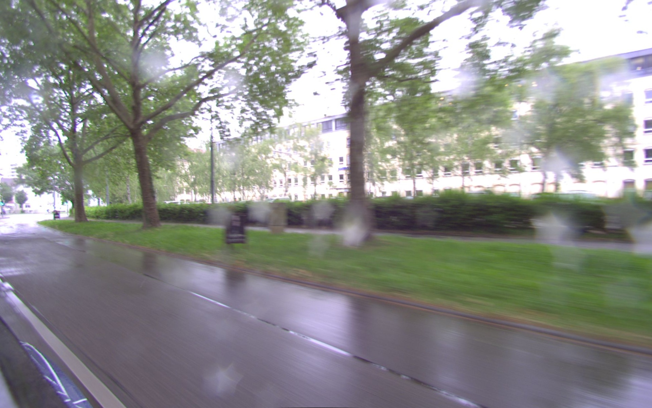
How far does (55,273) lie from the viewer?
27.3 feet

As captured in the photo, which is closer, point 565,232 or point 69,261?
point 69,261

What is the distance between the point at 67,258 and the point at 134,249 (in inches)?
106

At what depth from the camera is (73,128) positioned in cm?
2953

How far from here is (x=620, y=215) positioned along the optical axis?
400 inches

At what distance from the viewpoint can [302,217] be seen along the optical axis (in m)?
18.6

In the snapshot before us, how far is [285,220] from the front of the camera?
14639 mm

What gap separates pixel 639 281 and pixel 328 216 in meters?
13.2

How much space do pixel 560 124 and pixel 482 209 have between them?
46.4ft

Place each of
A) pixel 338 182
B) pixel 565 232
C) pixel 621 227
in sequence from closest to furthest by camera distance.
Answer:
1. pixel 621 227
2. pixel 565 232
3. pixel 338 182

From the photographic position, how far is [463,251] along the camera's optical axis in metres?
8.56

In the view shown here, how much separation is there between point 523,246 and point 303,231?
1056 cm

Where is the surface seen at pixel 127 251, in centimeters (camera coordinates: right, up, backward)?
(-797, -194, -1399)

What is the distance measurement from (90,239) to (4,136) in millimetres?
15589

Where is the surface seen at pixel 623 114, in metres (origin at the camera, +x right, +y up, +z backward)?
(18.21, 5.15, -20.41)

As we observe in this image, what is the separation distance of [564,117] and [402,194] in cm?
1567

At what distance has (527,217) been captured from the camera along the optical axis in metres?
11.7

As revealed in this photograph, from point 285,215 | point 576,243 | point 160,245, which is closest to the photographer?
point 576,243

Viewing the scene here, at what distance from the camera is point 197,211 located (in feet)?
86.5

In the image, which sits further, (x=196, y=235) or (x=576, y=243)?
(x=196, y=235)

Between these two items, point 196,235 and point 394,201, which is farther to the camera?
point 196,235

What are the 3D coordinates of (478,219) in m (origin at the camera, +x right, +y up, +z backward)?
(6.12, -0.63, -13.12)

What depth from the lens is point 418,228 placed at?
14.3m
